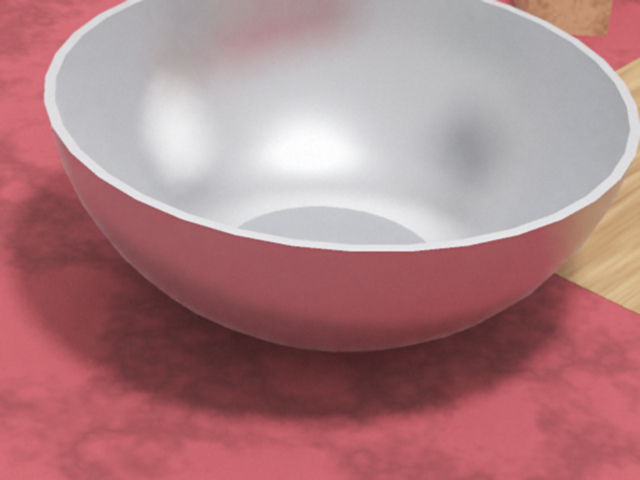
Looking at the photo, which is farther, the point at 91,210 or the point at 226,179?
the point at 226,179

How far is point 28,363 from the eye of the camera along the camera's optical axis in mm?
526

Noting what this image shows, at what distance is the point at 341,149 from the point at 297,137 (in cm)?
1.5

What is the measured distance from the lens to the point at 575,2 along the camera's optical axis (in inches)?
28.74

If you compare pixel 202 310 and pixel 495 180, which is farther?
pixel 495 180

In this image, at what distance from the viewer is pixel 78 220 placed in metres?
0.594

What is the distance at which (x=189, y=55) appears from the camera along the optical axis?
0.602 m

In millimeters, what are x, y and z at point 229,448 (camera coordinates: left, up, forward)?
(25, -57, 499)

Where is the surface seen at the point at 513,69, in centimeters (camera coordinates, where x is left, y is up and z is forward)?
(-6.4, 5.6, 59.9)

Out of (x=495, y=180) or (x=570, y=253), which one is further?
(x=495, y=180)

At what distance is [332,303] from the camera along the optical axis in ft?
1.582

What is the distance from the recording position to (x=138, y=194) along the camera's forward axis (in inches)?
19.02

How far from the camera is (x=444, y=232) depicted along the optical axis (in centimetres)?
59.1

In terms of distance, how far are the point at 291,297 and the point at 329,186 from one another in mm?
133

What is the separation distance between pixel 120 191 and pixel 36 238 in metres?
0.106

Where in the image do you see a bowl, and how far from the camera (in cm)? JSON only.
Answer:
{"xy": [340, 158], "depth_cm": 61.5}

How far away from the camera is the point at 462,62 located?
60.9 cm
